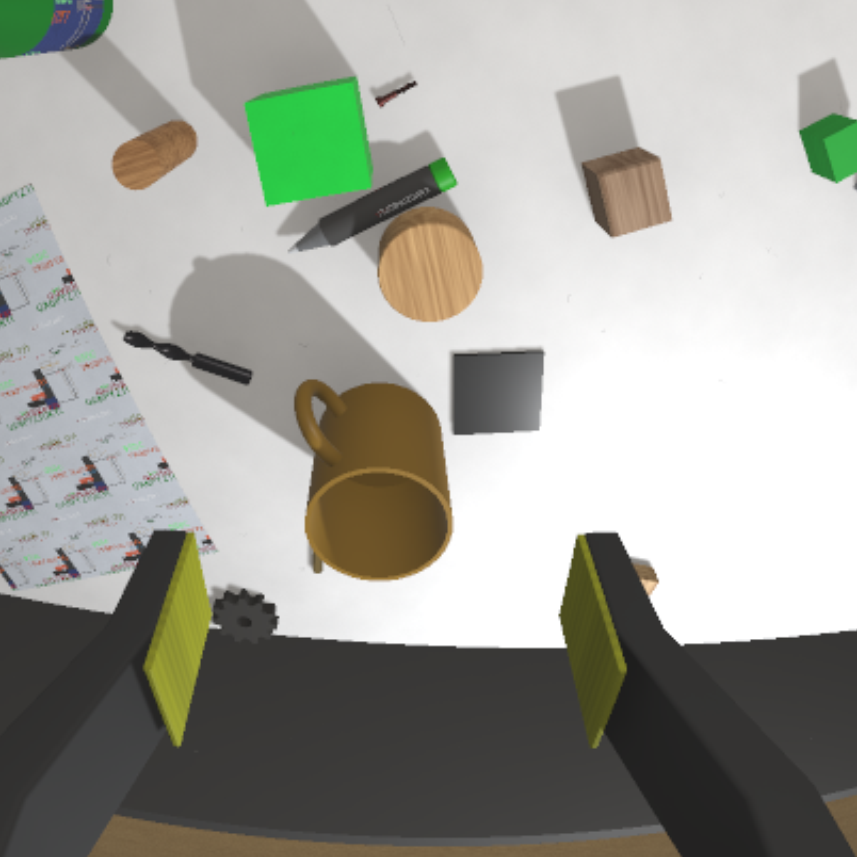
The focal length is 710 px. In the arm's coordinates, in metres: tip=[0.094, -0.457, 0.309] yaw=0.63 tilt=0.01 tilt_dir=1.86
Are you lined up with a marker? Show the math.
Marker: pixel (378, 205)
Where the gripper would land: (385, 216)
Gap right in the image ≈ -0.004 m
Gap up in the image ≈ 0.007 m
Image right, in the arm's axes = (cos(yaw), sin(yaw)) = (cos(0.63), sin(0.63)) = (0.808, 0.589)
Image up, in the arm's axes = (-sin(yaw), cos(yaw)) = (-0.589, 0.808)
Move = gap right × image right + gap up × image up = -0.004 × (0.808, 0.589) + 0.007 × (-0.589, 0.808) = (-0.007, 0.003) m
Goal = tip + move = (0.094, -0.457) + (-0.007, 0.003) = (0.087, -0.454) m
Length of the move = √((-0.007)² + 0.003²) = 0.008 m
Lined up (within 0.02 m)? 0.008 < 0.02, so yes
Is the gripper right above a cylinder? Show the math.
Cylinder: pixel (429, 265)
Where the gripper would land: (385, 216)
Gap right in the image ≈ 0.024 m
Gap up in the image ≈ -0.022 m
Image right, in the arm's axes = (cos(yaw), sin(yaw)) = (cos(0.63), sin(0.63)) = (0.808, 0.589)
Image up, in the arm's axes = (-sin(yaw), cos(yaw)) = (-0.589, 0.808)
Move = gap right × image right + gap up × image up = 0.024 × (0.808, 0.589) + (-0.022) × (-0.589, 0.808) = (0.032, -0.004) m
Goal = tip + move = (0.094, -0.457) + (0.032, -0.004) = (0.126, -0.461) m
Length of the move = √(0.032² + (-0.004)²) = 0.032 m
Lined up (within 0.02 m)? 0.032 ≥ 0.02, so no
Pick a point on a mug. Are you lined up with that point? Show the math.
Mug: pixel (376, 508)
Where the gripper would land: (385, 216)
Gap right in the image ≈ -0.004 m
Gap up in the image ≈ -0.192 m
Image right, in the arm's axes = (cos(yaw), sin(yaw)) = (cos(0.63), sin(0.63)) = (0.808, 0.589)
Image up, in the arm's axes = (-sin(yaw), cos(yaw)) = (-0.589, 0.808)
Move = gap right × image right + gap up × image up = -0.004 × (0.808, 0.589) + (-0.192) × (-0.589, 0.808) = (0.110, -0.157) m
Goal = tip + move = (0.094, -0.457) + (0.110, -0.157) = (0.204, -0.614) m
Length of the move = √(0.110² + (-0.157)²) = 0.192 m
Lined up (within 0.02 m)? 0.192 ≥ 0.02, so no
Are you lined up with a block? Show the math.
Block: pixel (310, 141)
Where the gripper would land: (385, 216)
Gap right in the image ≈ -0.037 m
Gap up in the image ≈ 0.048 m
Image right, in the arm's axes = (cos(yaw), sin(yaw)) = (cos(0.63), sin(0.63)) = (0.808, 0.589)
Image up, in the arm's axes = (-sin(yaw), cos(yaw)) = (-0.589, 0.808)
Move = gap right × image right + gap up × image up = -0.037 × (0.808, 0.589) + 0.048 × (-0.589, 0.808) = (-0.058, 0.017) m
Goal = tip + move = (0.094, -0.457) + (-0.058, 0.017) = (0.036, -0.440) m
Length of the move = √((-0.058)² + 0.017²) = 0.060 m
Lined up (within 0.02 m)? 0.060 ≥ 0.02, so no
